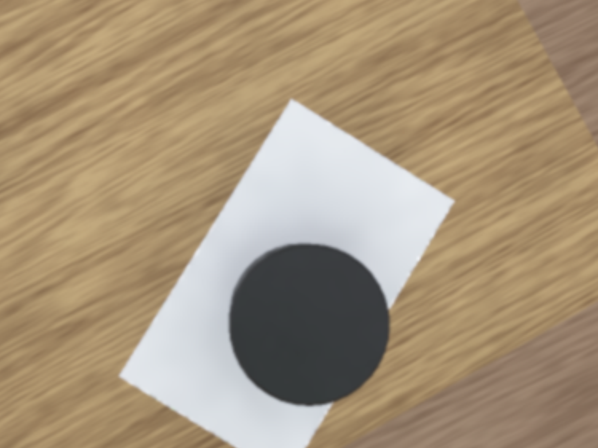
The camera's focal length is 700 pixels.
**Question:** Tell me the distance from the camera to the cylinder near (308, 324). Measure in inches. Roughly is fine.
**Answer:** 10

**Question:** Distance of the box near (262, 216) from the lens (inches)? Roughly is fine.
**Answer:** 11

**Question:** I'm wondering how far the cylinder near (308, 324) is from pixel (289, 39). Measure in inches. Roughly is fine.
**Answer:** 6

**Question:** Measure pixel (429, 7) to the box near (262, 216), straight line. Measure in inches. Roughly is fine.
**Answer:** 6

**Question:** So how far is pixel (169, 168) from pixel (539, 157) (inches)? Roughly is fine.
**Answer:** 7

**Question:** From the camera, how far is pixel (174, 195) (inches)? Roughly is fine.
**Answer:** 13

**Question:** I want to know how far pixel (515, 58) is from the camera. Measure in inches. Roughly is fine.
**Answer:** 14

